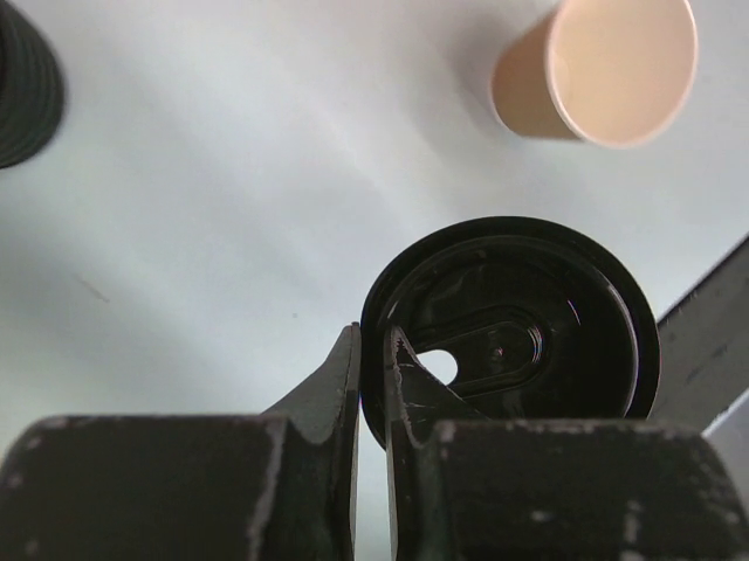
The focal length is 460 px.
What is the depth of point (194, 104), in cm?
26.7
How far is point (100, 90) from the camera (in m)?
0.254
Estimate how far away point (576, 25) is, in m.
0.277
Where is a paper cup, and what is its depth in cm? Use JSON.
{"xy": [602, 75], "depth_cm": 28.9}
